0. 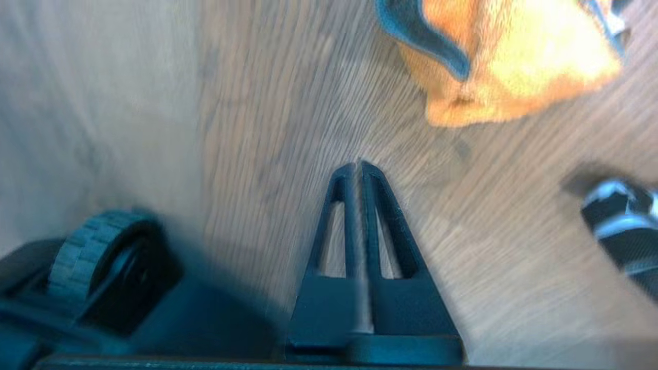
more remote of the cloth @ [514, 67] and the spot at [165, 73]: spot at [165, 73]
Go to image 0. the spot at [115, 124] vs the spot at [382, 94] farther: spot at [115, 124]
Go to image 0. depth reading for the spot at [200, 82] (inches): 12.2
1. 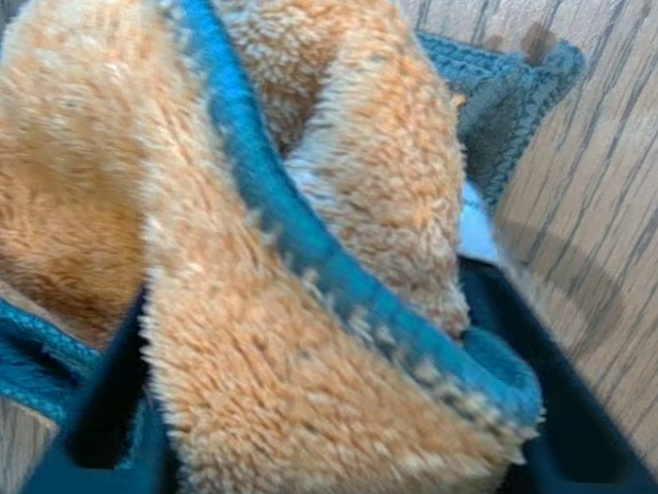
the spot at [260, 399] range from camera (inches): 2.8
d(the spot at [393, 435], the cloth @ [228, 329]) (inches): 0.8
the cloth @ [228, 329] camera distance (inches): 2.8
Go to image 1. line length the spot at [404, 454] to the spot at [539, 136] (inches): 3.1
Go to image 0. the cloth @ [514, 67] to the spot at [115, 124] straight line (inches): 15.6
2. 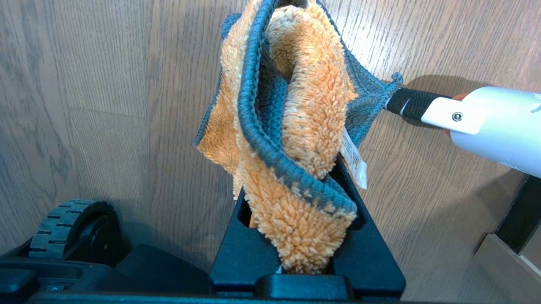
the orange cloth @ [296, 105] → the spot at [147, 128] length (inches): 16.3
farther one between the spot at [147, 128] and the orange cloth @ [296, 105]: spot at [147, 128]
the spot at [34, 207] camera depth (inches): 20.2
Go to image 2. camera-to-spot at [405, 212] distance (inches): 18.6
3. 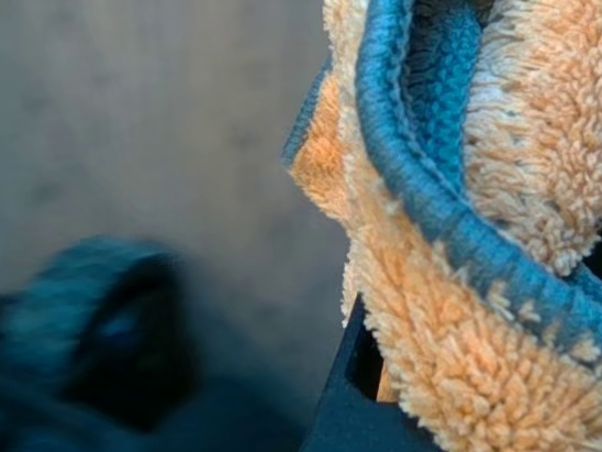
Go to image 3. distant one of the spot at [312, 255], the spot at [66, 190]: spot at [66, 190]
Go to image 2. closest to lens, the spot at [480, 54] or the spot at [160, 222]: spot at [480, 54]
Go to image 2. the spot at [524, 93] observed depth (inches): 10.2
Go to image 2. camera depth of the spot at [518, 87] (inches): 15.4
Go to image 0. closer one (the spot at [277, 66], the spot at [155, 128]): spot at [277, 66]
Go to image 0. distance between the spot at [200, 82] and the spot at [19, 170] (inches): 15.2
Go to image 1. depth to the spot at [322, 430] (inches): 2.8
